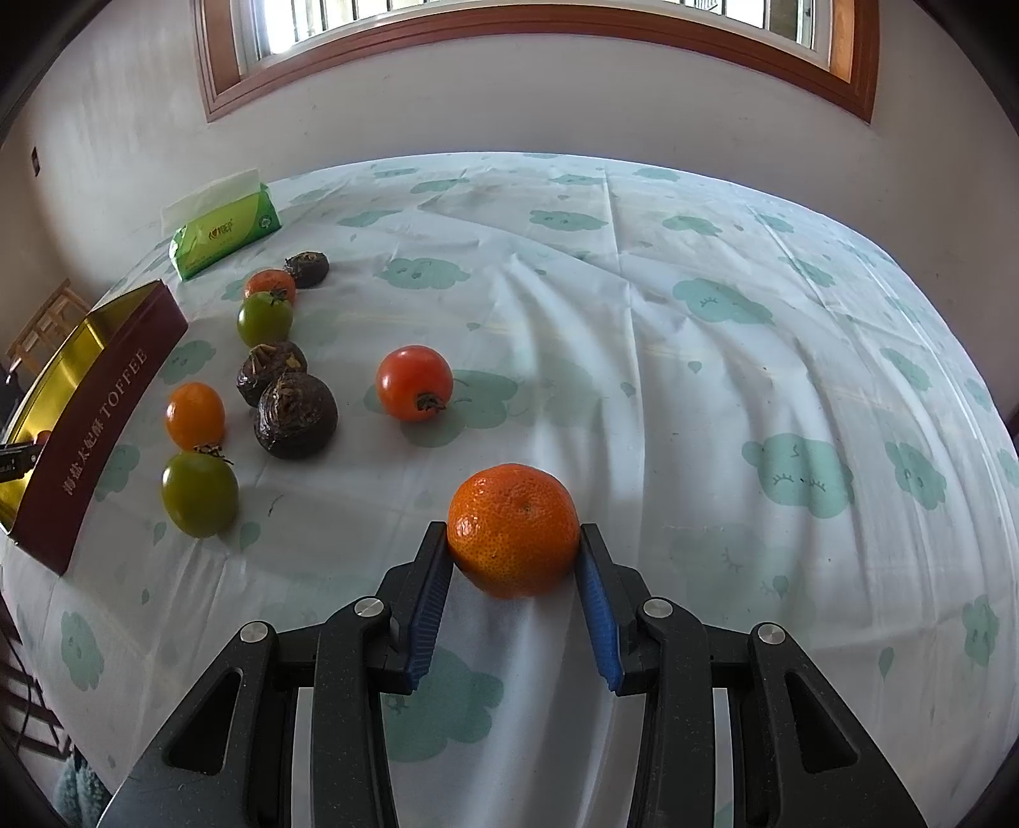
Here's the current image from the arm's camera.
If the wrinkled dark fruit seen at (295, 423) were nudged slightly rightward in the image, would it get farther sideways from the smooth orange fruit seen at (514, 527)? no
In which direction, leftward or rightward from the camera, would a sideways sweep of the green tomato seen at (199, 484) bring it into contact with the red tomato seen at (415, 378)? rightward
For a person standing where the camera is and facing the same way, which hand, left or right, is farther from the green tomato seen at (199, 484)? right
Which direction, right or left, would the smooth orange fruit seen at (514, 527) need to go to end up on the other side of the wrinkled dark fruit seen at (295, 423) as seen by the camera? left
